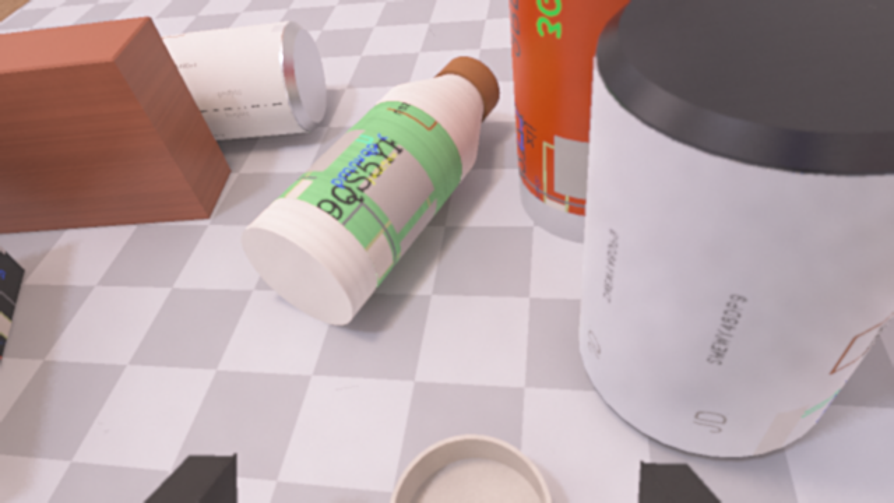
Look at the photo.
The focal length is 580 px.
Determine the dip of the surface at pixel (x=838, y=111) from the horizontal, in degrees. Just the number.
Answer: 0
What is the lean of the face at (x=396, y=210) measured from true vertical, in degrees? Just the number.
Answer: 24
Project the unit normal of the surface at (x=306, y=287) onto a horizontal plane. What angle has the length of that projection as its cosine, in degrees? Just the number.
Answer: 0
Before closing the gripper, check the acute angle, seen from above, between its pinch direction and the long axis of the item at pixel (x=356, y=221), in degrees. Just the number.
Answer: 60
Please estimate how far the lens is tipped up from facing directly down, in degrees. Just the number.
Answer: 43
